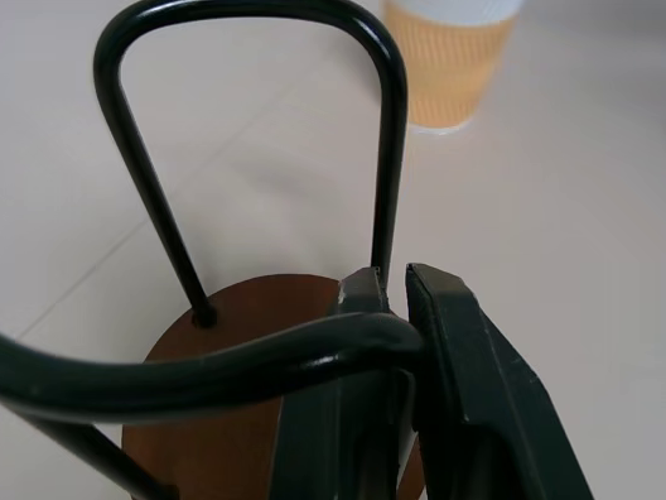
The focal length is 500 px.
Query: What's the camera's distance to pixel (276, 10), in inches? No need to be exact. Leave out the unit.
Result: 3
Query: Report the depth value at pixel (278, 92). Measure in inches. No need to be exact. Leave out the unit.
Result: 12
Query: Pixel (43, 315) to pixel (278, 92), how far, in inches? No need to be exact. Leave out the unit.
Result: 7
Query: What's the range from the camera to pixel (241, 207), in inches? No need to be exact. Leave out the unit.
Result: 10
